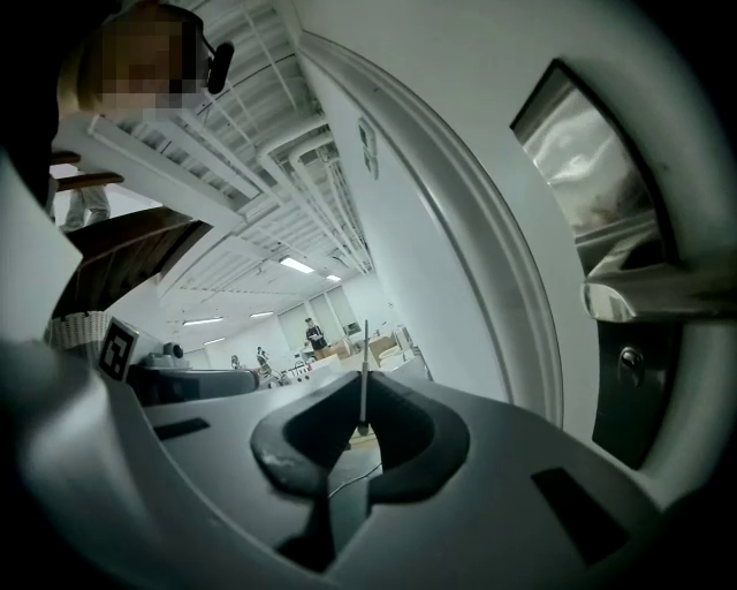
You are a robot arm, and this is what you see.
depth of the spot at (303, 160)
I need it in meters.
That's 1.166 meters.
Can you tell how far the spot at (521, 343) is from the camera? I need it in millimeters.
Its depth is about 184 millimeters.
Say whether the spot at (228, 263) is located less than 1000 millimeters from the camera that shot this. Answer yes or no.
No.
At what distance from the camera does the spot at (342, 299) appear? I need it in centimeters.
It's roughly 404.7 centimeters from the lens.
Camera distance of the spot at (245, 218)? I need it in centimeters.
It's roughly 149.2 centimeters from the lens.
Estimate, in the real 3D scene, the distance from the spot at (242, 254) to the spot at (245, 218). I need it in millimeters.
Around 774 millimeters, point to point.
